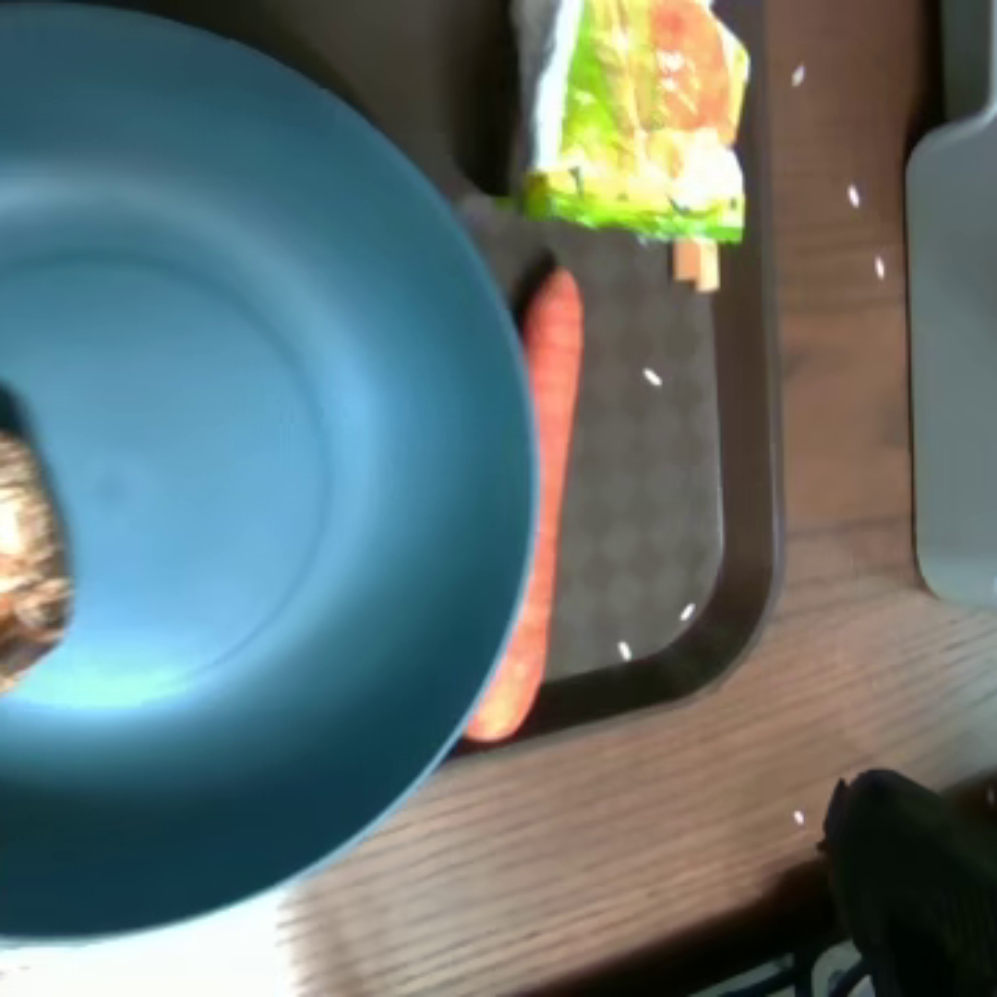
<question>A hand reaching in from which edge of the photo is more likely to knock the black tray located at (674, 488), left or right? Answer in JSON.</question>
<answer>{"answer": "right"}</answer>
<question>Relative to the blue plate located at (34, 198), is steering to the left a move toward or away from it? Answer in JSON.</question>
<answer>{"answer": "toward"}</answer>
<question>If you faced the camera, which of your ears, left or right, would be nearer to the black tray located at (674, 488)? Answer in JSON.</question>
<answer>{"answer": "left"}</answer>
